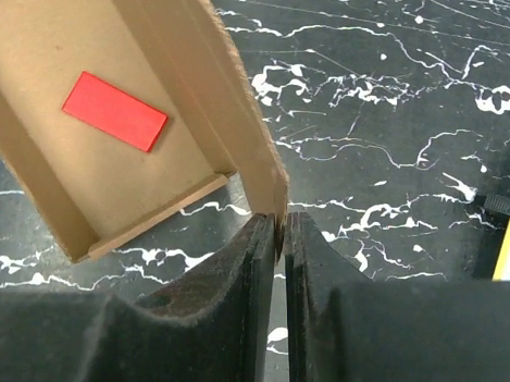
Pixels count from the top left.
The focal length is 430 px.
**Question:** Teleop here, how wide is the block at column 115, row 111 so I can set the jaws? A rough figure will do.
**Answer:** 28 mm.

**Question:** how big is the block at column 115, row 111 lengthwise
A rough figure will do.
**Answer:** 59 mm.

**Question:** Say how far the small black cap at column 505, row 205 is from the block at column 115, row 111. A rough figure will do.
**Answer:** 284 mm.

